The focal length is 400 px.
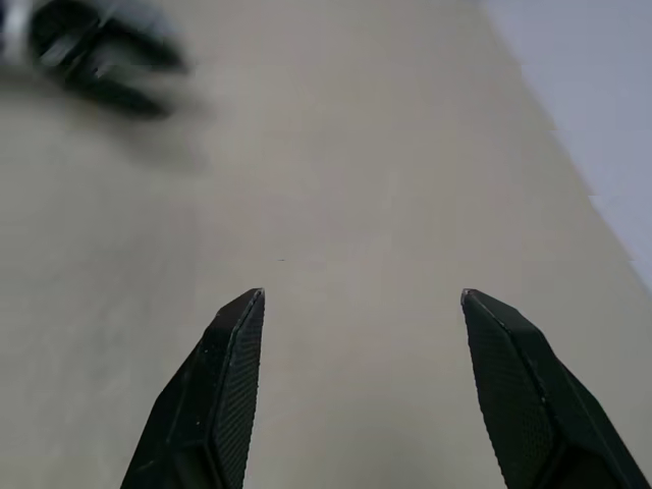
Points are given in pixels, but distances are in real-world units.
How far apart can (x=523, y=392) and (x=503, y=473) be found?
0.020 meters

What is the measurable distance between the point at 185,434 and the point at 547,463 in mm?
58

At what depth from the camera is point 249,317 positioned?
0.088 metres

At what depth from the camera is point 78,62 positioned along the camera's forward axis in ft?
0.981

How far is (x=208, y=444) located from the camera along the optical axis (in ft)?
0.204

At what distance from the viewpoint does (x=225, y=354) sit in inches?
2.96

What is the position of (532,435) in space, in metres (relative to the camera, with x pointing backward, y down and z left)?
(-0.068, 0.034, -0.036)

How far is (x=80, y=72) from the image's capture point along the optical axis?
0.302m

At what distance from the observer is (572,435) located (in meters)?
0.061

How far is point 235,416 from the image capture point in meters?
0.074

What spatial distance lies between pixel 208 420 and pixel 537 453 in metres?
0.055

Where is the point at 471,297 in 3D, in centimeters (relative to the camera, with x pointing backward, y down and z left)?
(-9.8, 1.4, -3.6)

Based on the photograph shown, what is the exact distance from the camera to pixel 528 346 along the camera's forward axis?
2.95 inches

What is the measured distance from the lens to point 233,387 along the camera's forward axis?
0.242 ft

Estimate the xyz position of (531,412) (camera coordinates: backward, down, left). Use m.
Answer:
(-0.069, 0.030, -0.036)

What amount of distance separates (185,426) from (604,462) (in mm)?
63
